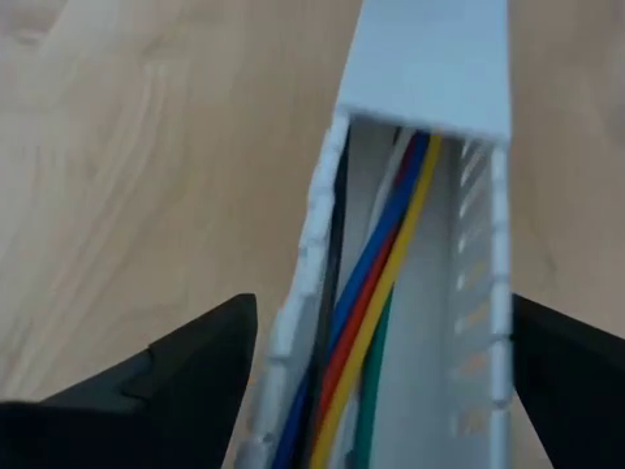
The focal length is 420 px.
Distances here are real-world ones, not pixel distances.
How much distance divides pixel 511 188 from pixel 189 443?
14.7 centimetres

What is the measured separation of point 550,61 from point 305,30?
128mm

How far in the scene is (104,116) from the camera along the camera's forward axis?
0.562 feet

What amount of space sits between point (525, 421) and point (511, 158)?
106 millimetres

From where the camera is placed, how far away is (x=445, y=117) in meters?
0.112

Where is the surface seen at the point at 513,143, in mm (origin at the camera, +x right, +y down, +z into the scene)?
(88, -39, 178)

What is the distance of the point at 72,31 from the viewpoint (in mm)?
197

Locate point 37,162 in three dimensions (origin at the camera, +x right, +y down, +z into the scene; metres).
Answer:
(-0.098, -0.026, 0.158)

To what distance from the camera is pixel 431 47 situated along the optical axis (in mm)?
124

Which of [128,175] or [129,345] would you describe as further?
[128,175]

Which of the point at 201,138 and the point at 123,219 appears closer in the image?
the point at 123,219

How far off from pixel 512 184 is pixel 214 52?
14.3 cm

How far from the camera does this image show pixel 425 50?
0.407 feet

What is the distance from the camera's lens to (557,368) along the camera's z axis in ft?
0.256

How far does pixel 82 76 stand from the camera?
0.599 ft

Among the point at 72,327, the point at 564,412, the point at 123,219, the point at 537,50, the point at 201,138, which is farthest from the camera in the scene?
the point at 537,50

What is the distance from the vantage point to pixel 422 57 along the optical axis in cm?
12.2

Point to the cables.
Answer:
[360, 300]
